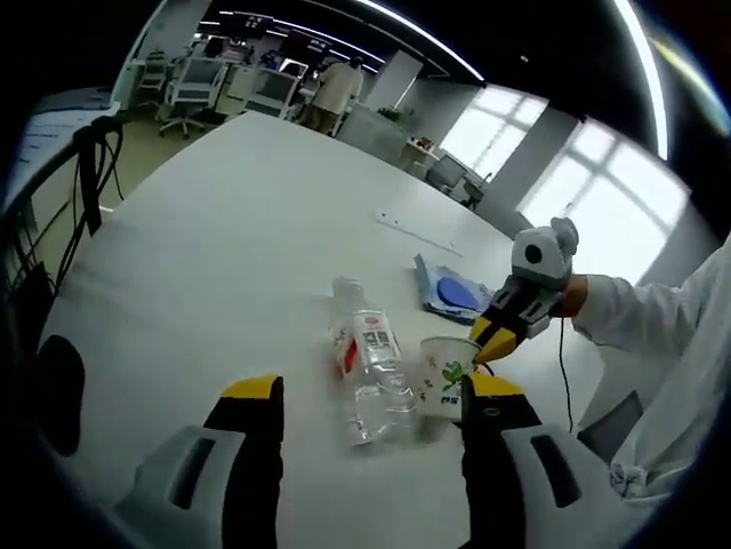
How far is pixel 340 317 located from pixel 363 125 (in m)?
1.62

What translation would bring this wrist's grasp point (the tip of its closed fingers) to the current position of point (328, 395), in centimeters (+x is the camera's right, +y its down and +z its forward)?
(-3.9, 6.3, 7.5)

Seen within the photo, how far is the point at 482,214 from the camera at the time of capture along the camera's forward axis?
120.26 inches

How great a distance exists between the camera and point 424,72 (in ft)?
15.41

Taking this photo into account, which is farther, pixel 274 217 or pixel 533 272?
pixel 274 217

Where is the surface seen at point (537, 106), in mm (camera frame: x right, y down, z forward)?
(2491, -2498, 2346)

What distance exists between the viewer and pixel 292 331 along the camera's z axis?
22.9 centimetres

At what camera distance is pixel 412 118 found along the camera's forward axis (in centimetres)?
522.1

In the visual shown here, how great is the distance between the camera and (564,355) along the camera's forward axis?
24.43 inches

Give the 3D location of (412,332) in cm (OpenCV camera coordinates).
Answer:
(5.5, 8.3, 32.2)

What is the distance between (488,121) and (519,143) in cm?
97.5

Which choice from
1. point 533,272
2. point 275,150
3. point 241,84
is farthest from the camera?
point 241,84

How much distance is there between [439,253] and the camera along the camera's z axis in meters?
0.57

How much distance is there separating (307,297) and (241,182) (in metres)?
0.26

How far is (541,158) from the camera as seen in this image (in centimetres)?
227.2

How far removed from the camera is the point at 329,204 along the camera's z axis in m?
0.46

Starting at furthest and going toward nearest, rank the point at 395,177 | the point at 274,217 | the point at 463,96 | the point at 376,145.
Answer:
the point at 463,96
the point at 376,145
the point at 395,177
the point at 274,217

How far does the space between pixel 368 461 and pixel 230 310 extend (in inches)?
7.57

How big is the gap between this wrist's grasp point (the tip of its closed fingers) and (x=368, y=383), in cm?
7.1

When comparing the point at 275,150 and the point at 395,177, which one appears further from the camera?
the point at 395,177

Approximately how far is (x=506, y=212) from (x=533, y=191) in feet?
1.57

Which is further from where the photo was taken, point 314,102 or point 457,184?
point 457,184

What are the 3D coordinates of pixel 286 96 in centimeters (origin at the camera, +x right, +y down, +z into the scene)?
(-84.7, -170.5, 177.6)

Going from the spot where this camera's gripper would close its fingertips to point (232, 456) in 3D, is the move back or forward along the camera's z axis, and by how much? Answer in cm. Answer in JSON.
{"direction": "back", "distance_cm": 8.1}

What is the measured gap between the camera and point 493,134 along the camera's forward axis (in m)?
3.10

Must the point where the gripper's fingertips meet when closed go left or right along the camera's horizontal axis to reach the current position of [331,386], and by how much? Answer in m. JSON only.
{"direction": "left", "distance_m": 0.036}

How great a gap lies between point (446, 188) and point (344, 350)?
3004 millimetres
